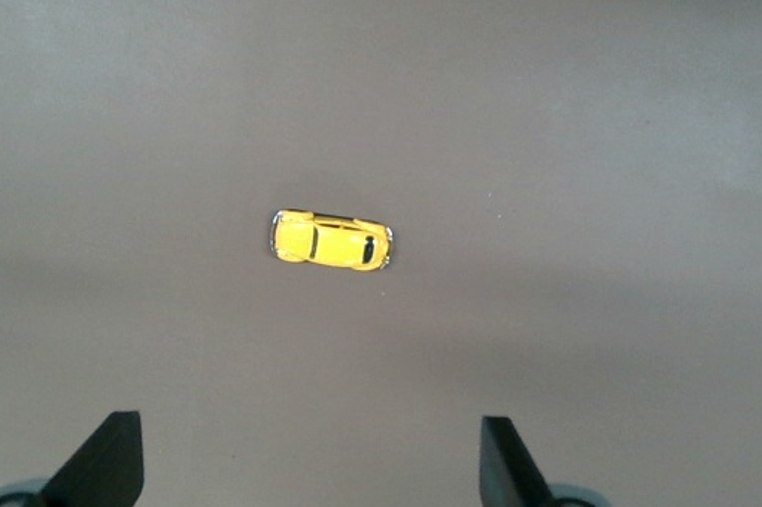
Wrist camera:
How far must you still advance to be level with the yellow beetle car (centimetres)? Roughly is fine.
About 36 centimetres.
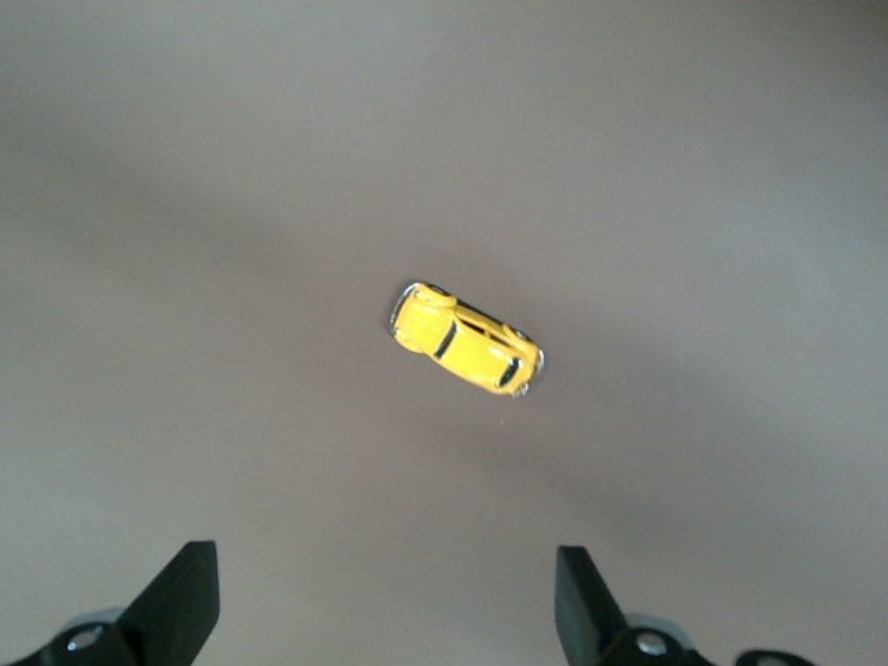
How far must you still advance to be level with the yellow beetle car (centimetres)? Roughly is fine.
About 23 centimetres.
